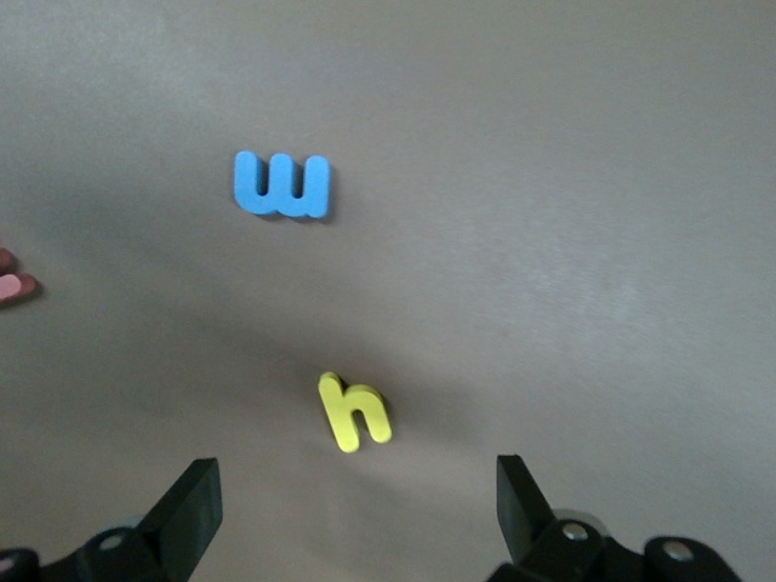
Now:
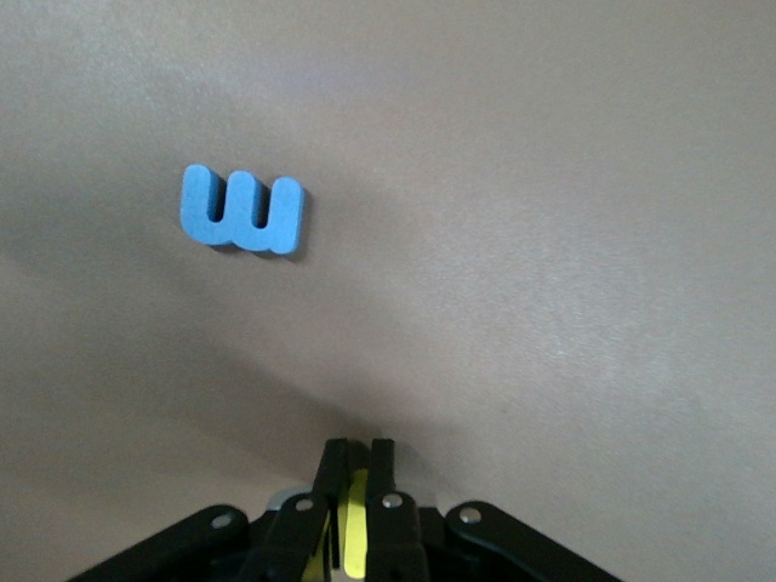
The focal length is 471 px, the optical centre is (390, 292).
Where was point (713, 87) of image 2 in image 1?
[660, 55]
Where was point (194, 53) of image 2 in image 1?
[234, 62]
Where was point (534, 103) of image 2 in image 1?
[511, 80]
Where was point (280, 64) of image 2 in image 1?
[303, 65]
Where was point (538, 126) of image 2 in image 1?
[516, 99]
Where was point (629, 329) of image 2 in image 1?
[603, 260]
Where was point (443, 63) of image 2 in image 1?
[434, 53]
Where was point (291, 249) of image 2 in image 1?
[323, 213]
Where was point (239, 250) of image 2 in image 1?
[282, 217]
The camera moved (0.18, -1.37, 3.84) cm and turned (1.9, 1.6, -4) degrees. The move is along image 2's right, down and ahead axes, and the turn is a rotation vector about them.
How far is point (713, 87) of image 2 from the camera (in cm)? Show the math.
Match in image 1: (660, 55)
Lens distortion: small
Without the rotation = (660, 55) rotated by (-1.9, -1.6, 4) degrees = (654, 96)
Shift in x = 654 - 713 = -59 px
Pixels from centre = 654 - 390 = 264 px
Depth = (focal length * move right - pixels from centre * move ahead) / shift = (471 * 0.18 - 264 * 3.84) / (-59) = (84.78 - 1013.76) / (-59) = -928.98 / (-59) = 15.7 cm
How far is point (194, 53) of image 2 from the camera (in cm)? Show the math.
Match in image 1: (234, 62)
Lens distortion: small
Without the rotation = (234, 62) rotated by (-1.9, -1.6, 4) degrees = (238, 68)
Shift in x = 238 - 194 = 44 px
Pixels from centre = 238 - 390 = -152 px
Depth = (focal length * move right - pixels from centre * move ahead) / shift = (471 * 0.18 - (-152) * 3.84) / 44 = (84.78 - (-583.68)) / 44 = 668.46 / 44 = 15.2 cm
